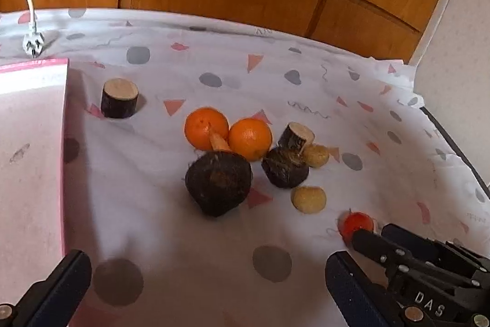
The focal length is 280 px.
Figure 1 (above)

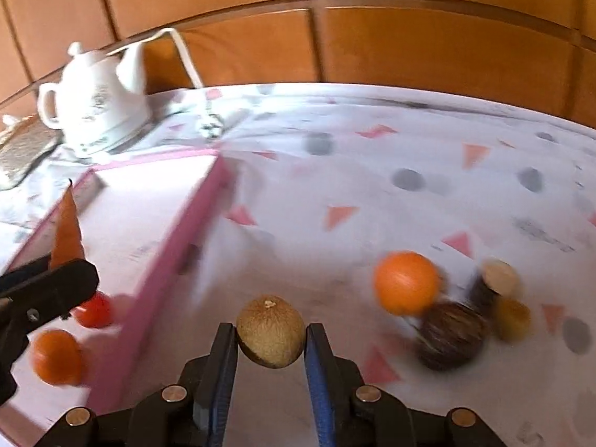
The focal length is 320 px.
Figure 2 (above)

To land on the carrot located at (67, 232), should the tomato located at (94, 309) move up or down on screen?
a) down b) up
b
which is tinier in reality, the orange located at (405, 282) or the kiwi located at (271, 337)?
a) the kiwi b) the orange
a
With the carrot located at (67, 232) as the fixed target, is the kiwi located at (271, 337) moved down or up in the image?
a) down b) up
b
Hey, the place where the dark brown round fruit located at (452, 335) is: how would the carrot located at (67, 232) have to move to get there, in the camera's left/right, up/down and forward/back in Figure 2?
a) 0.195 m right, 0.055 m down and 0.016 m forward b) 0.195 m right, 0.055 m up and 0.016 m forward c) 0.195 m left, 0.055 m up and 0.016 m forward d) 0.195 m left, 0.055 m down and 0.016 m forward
a
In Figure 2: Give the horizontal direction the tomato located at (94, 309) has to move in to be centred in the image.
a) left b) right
b
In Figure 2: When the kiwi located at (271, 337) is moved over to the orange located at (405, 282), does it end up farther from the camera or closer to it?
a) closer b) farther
b
